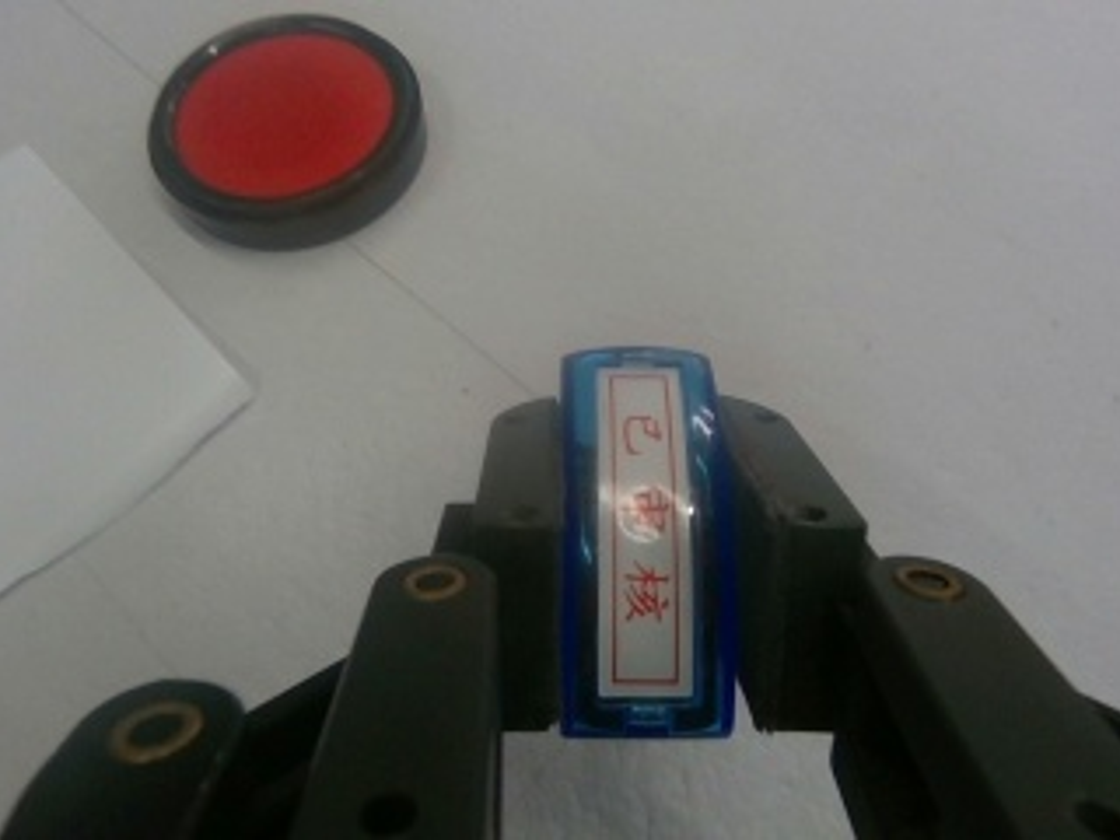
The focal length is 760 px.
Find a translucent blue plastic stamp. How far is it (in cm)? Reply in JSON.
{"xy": [645, 533], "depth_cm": 8.6}
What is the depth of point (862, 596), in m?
0.07
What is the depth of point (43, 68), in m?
0.22
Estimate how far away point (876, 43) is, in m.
0.21
